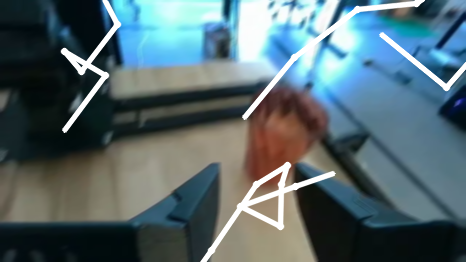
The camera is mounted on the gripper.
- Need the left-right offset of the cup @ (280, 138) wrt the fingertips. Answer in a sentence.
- The left/right gap between the gripper fingers and the cup @ (280, 138) measures 3.8 cm to the right.
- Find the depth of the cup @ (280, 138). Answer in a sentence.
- Relative to the camera, the cup @ (280, 138) sits at a depth of 26.1 cm.
